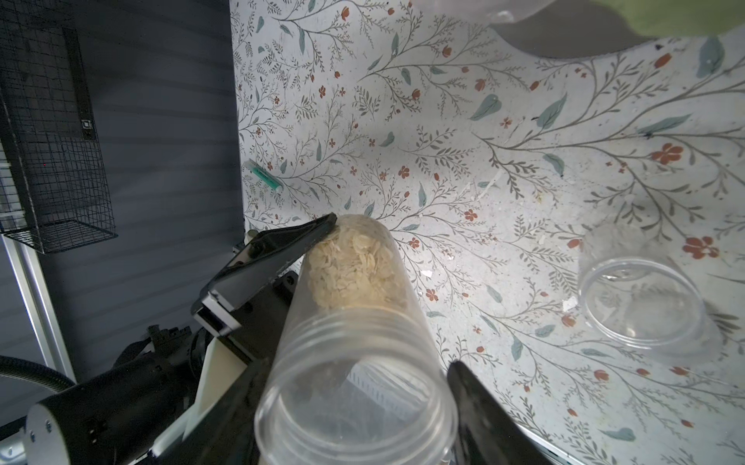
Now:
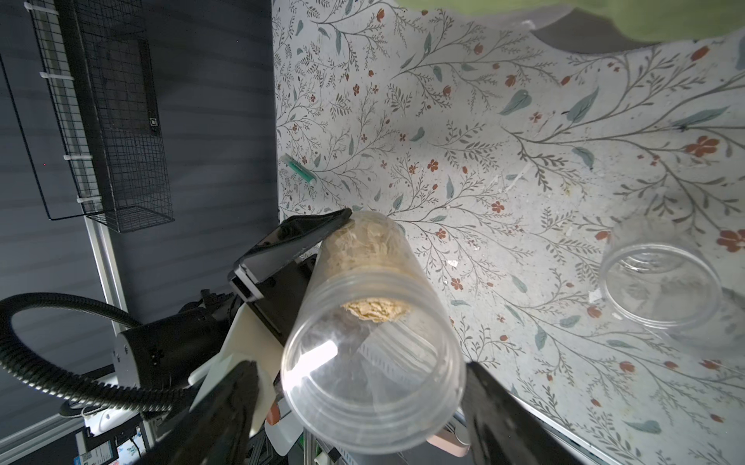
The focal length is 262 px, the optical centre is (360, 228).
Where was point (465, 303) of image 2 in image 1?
[440, 315]
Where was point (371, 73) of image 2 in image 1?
[338, 75]
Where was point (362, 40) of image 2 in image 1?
[327, 40]
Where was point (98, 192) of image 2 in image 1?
[20, 206]
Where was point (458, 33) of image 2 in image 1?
[425, 34]
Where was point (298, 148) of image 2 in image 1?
[263, 153]
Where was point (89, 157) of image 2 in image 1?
[6, 165]
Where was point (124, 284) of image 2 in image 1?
[58, 311]
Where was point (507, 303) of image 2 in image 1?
[483, 313]
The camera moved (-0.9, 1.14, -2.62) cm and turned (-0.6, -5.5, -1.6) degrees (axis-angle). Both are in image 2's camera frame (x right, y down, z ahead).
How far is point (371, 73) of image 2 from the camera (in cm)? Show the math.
In image 1: (338, 75)
Lens distortion: small, but non-square pixels can throw off triangulation
Depth ≈ 43.3 cm
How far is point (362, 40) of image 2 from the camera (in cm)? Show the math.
In image 1: (327, 40)
Lens distortion: small, but non-square pixels can throw off triangulation
Depth ≈ 43.2 cm
